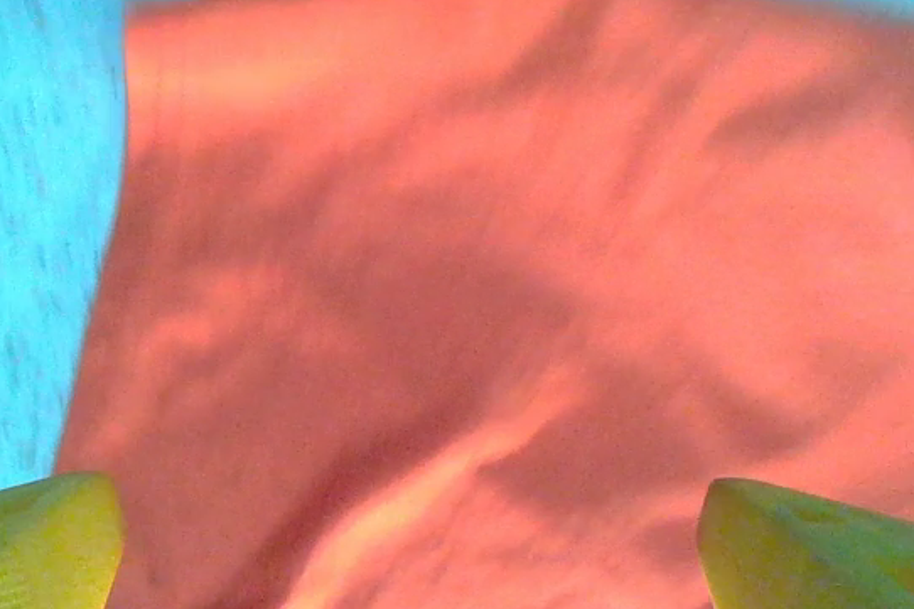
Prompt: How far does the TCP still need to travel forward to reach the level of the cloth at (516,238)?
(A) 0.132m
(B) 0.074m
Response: (A)

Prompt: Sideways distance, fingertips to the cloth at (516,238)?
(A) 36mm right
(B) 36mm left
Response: (A)

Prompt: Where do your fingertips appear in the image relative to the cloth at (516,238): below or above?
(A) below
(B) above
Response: (A)

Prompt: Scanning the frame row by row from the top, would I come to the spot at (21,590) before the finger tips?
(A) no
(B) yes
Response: (A)

